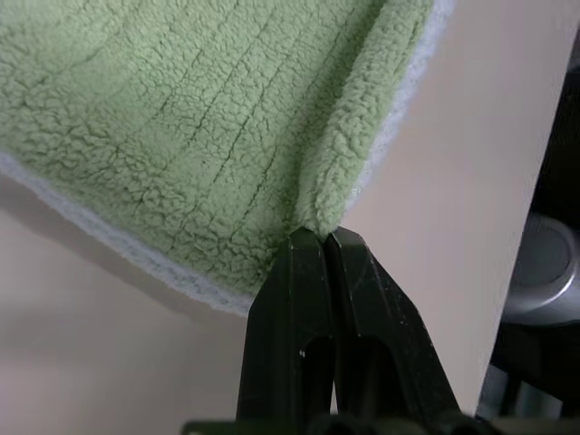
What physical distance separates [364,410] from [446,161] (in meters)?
0.103

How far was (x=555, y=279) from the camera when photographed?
279mm

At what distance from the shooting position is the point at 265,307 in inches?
2.63

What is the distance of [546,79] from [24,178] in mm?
206

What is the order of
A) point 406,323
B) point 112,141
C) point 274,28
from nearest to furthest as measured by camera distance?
point 406,323, point 112,141, point 274,28

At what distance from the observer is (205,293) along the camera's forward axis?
0.094m

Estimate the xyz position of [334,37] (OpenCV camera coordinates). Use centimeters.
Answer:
(1.5, -5.9, 11.5)

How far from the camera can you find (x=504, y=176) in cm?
14.7

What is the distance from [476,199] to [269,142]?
0.090 metres

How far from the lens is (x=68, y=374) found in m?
0.099

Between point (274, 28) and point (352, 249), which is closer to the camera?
point (352, 249)

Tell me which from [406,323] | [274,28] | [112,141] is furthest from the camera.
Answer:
[274,28]

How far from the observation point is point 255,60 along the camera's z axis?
10.8cm

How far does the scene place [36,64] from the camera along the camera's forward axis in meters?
0.085

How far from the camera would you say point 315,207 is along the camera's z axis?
8.9cm

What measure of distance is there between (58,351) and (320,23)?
5.00 inches

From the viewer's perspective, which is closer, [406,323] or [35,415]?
[406,323]

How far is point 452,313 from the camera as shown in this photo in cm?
12.9

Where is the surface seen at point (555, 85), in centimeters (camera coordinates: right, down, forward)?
(12.4, -6.2, 16.3)

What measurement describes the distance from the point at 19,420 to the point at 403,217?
0.127 meters

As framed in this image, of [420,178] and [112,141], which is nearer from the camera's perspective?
[112,141]

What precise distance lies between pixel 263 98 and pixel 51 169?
5.8 cm

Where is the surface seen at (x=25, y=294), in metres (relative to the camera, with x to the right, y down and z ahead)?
(-0.073, 0.021, 0.099)
